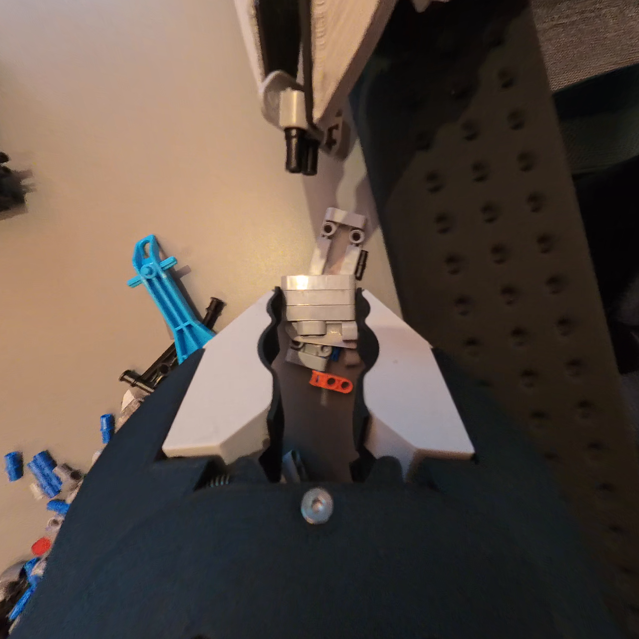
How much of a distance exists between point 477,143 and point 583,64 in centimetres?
128.1

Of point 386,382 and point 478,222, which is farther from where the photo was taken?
point 478,222

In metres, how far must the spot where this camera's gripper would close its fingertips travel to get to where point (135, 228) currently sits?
0.112

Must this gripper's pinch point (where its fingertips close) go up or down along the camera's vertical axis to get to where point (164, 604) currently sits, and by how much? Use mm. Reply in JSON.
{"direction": "down", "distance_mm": 57}

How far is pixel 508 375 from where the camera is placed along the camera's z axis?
0.447 ft

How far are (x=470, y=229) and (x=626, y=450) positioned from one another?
13.7cm

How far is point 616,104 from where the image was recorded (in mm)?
238

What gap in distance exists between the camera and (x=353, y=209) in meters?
0.155

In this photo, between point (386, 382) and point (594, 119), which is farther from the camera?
point (594, 119)

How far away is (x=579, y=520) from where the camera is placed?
13.6 cm

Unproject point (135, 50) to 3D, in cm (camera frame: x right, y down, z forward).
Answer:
(-10.5, -15.4, 15.3)

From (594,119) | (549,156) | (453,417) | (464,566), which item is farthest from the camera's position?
(594,119)

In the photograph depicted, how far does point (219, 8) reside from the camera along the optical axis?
154 mm

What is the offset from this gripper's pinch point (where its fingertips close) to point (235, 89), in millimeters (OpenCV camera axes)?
(-49, -117, 2)

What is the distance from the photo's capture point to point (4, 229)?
0.504 feet

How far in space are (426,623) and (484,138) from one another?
0.589ft

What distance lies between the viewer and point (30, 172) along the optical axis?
0.503 feet

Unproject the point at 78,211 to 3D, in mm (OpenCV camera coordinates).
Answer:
(-138, -62, 154)

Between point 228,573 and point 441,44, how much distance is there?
0.215m

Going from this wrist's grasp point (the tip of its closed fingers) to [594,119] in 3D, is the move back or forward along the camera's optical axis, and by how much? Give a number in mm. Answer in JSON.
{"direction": "forward", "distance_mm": 87}

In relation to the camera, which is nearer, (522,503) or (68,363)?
(522,503)

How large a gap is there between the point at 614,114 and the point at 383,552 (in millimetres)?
386

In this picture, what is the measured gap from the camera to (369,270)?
0.155 meters

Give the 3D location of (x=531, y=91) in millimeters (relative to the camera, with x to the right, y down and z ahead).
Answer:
(107, -116, 136)

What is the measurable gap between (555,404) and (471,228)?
0.099 meters

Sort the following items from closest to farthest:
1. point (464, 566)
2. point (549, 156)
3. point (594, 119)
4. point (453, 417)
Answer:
1. point (464, 566)
2. point (453, 417)
3. point (549, 156)
4. point (594, 119)

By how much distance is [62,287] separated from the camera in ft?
0.506
